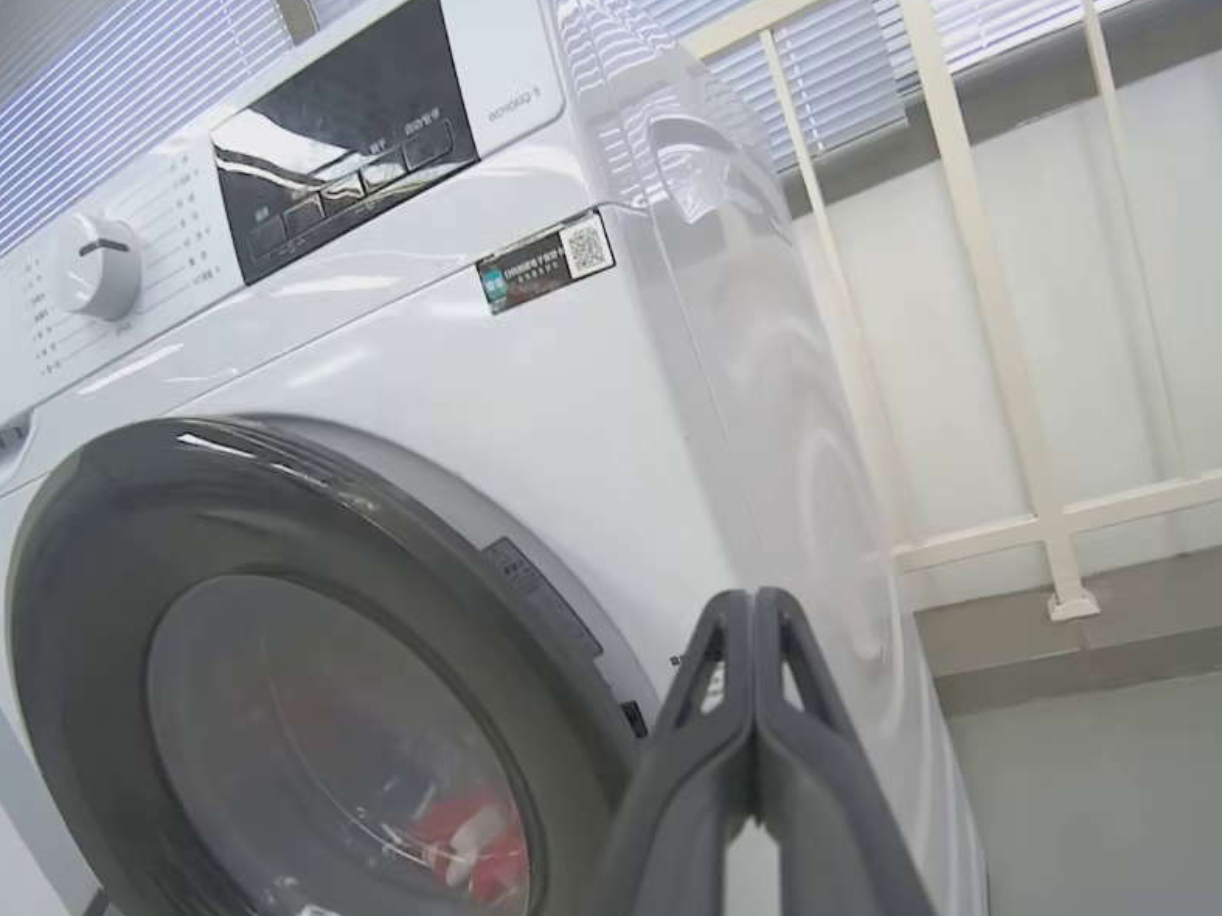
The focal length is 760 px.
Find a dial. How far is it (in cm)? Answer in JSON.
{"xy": [97, 267], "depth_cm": 36.5}
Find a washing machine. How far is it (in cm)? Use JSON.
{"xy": [480, 441], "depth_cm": 36.3}
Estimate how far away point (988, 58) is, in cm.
107.5
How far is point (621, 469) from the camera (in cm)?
34.9
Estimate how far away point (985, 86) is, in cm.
110.9
